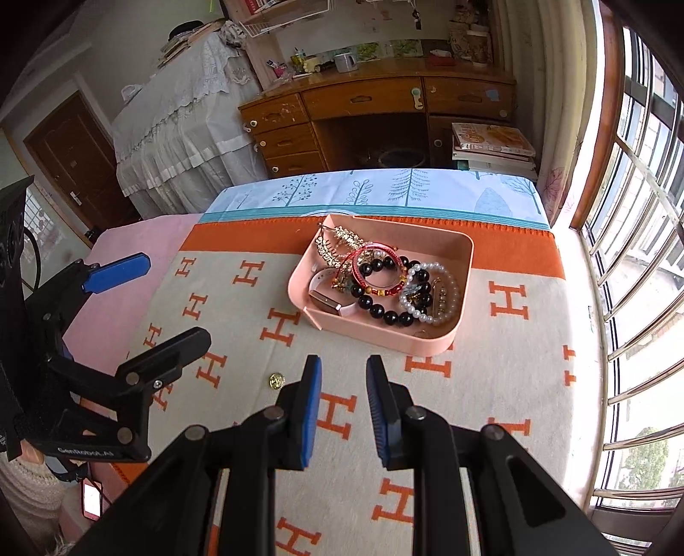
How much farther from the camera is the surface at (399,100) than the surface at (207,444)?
70.5 centimetres
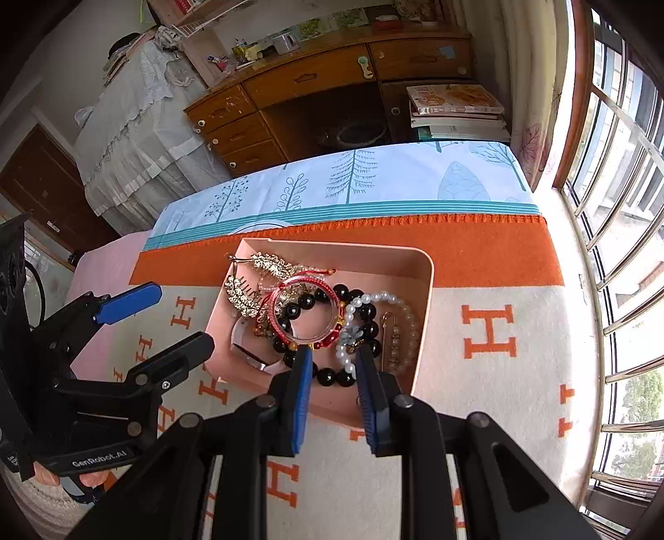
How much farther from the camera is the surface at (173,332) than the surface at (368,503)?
14.4 centimetres
